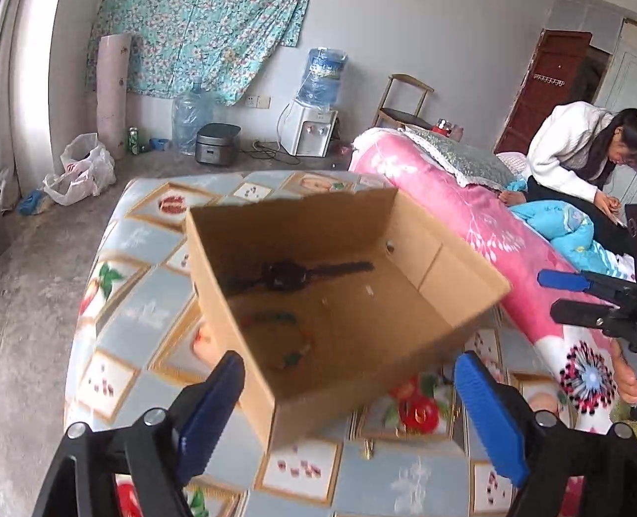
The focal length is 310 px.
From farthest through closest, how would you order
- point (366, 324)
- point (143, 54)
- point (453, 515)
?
point (143, 54) > point (366, 324) > point (453, 515)

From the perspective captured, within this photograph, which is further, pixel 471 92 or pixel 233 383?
pixel 471 92

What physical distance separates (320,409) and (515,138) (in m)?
3.37

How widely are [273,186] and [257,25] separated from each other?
1669 millimetres

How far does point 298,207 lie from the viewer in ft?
1.21

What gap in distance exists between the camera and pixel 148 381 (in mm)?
254

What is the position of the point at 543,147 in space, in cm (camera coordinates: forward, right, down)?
(82.9, 79.9, -42.2)

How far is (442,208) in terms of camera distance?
68.0 centimetres

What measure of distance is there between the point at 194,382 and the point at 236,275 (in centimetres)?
15.2

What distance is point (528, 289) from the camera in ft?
1.57

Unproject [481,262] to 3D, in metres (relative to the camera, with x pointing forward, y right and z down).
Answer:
(0.342, 0.202, 0.002)

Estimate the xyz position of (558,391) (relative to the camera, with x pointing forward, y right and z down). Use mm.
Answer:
(317, 355, 196)

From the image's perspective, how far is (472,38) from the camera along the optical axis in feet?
6.17

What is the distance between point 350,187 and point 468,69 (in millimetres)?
2437

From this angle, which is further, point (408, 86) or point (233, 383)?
point (408, 86)

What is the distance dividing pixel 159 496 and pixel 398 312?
385 millimetres

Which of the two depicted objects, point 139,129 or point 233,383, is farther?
point 139,129

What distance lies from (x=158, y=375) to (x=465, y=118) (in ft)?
10.00

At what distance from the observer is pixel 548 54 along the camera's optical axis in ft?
6.01

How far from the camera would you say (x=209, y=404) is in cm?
8.4

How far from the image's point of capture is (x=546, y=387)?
0.32 m

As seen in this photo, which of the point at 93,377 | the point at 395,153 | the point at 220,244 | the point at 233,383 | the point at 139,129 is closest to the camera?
the point at 233,383

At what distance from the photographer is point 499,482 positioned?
222mm
